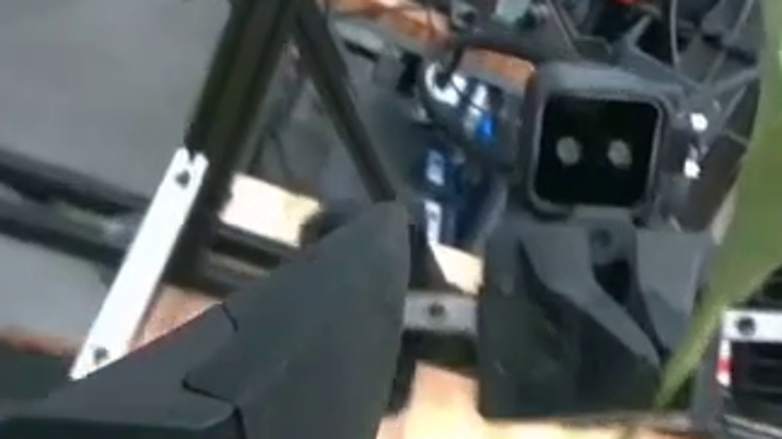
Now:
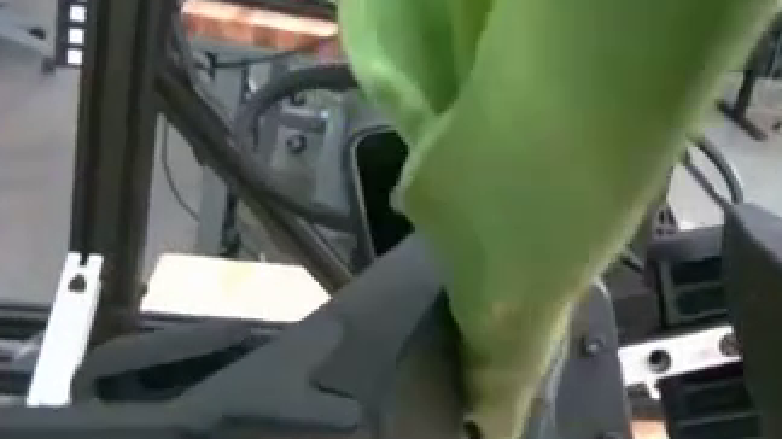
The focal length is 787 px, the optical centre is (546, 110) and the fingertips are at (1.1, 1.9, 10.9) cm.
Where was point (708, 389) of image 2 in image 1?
[771, 367]
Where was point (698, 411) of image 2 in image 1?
[760, 381]
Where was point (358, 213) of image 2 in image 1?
[528, 154]
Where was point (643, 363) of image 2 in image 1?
[735, 324]
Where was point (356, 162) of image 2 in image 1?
[541, 114]
